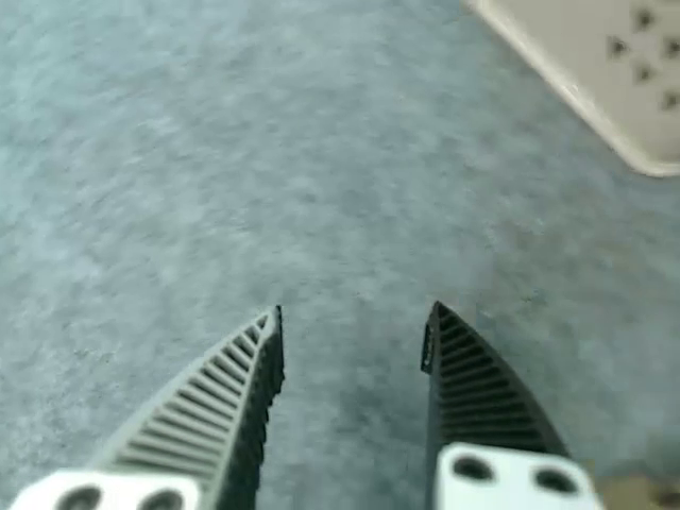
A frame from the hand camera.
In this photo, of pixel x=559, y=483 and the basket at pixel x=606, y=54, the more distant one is the basket at pixel x=606, y=54.
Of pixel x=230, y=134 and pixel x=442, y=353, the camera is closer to pixel x=442, y=353.
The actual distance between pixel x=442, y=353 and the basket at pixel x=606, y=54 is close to 0.177m.
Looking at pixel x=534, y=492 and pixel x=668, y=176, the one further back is pixel x=668, y=176.
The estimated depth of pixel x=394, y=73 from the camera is 0.241m.
